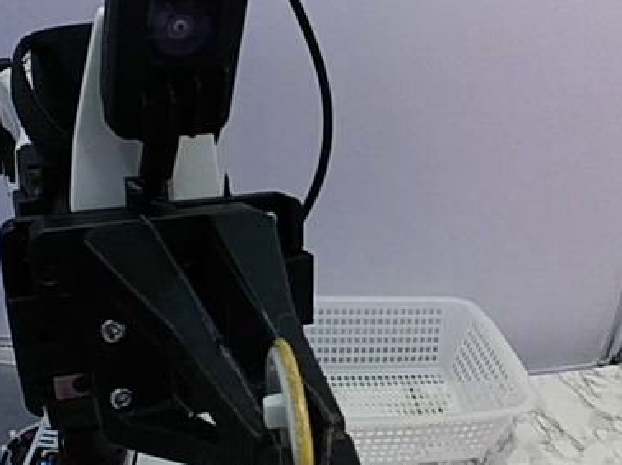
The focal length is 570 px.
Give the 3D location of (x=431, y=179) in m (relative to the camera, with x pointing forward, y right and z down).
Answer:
(0.729, 0.158, -0.067)

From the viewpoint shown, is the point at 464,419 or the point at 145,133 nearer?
the point at 145,133

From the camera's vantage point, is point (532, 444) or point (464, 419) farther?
point (532, 444)

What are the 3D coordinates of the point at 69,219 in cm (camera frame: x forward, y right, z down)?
(15.3, -6.9, -0.3)

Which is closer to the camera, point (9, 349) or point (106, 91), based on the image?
point (106, 91)

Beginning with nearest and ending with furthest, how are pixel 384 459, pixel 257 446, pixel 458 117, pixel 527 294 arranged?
pixel 257 446
pixel 384 459
pixel 458 117
pixel 527 294

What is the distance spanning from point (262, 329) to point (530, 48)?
661 millimetres

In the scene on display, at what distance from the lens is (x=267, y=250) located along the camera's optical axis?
0.152 meters

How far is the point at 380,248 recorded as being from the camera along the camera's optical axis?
0.764 metres

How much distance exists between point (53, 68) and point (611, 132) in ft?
2.444

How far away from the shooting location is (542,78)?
0.684m

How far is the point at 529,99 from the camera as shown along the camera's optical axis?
69.4cm

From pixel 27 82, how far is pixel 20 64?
0.010 m

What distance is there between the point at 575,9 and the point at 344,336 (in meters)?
0.541

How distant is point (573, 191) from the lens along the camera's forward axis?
0.755m

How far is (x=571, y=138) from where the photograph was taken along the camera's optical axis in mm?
722

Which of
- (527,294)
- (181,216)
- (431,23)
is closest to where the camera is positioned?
(181,216)

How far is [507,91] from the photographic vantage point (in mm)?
687

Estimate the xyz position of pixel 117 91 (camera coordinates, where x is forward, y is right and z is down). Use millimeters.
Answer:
(138, -50, -36)

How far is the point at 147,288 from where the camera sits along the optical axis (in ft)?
0.425

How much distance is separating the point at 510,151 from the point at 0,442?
74.2 centimetres

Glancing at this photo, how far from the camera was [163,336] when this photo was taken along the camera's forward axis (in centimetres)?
12.4

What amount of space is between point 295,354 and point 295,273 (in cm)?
7.9
